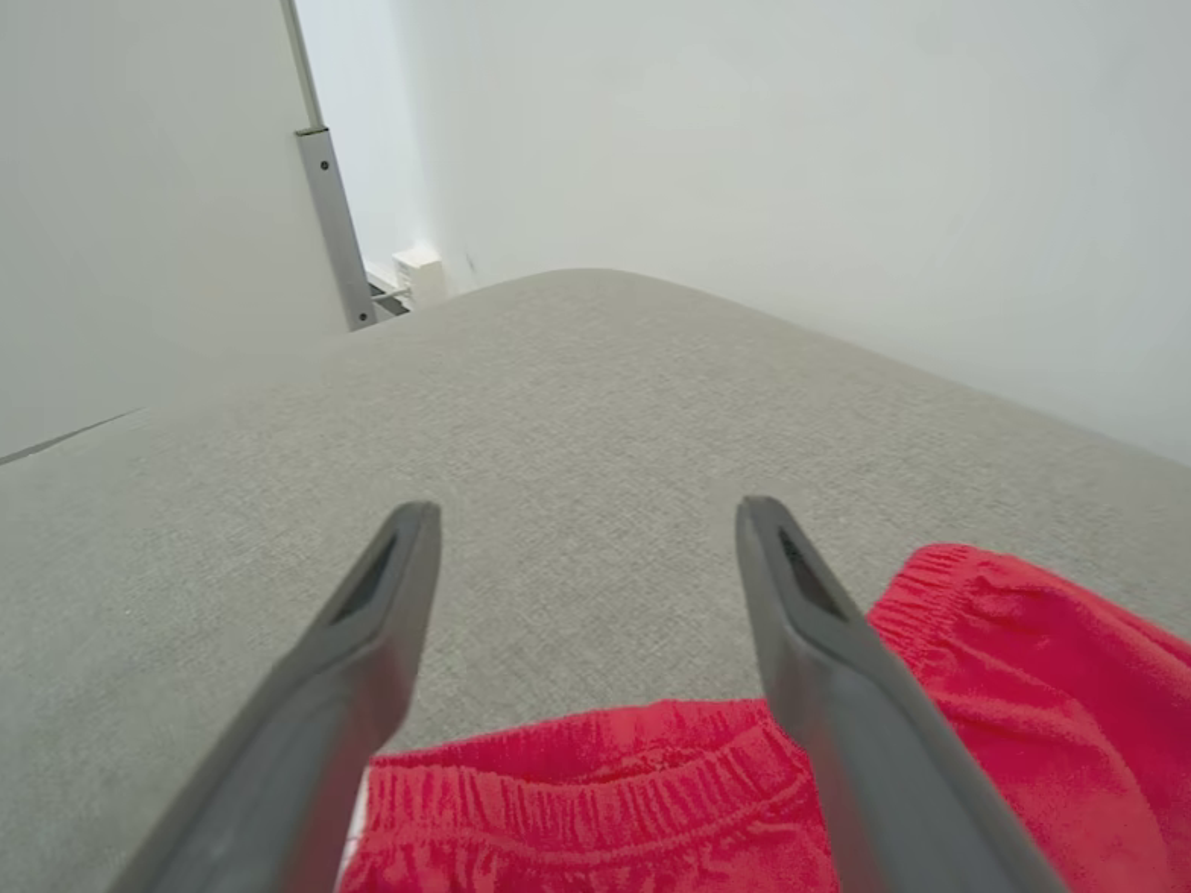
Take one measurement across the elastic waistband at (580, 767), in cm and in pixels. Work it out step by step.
Actual span ≈ 3.5 cm
Endpoints: (573, 718), (594, 857)
Span in pixels = √((594 − 573)² + (857 − 718)²) = 141 px
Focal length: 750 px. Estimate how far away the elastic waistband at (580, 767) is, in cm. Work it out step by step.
Distance = focal length × actual span ÷ span in pixels = 750 × 3.5 ÷ 141 = 18.6 cm
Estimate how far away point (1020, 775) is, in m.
0.182
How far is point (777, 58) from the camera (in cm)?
56.4
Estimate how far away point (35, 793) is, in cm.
22.7
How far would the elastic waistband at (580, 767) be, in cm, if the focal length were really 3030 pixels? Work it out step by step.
Distance = focal length × actual span ÷ span in pixels = 3030 × 3.5 ÷ 141 = 75.2 cm
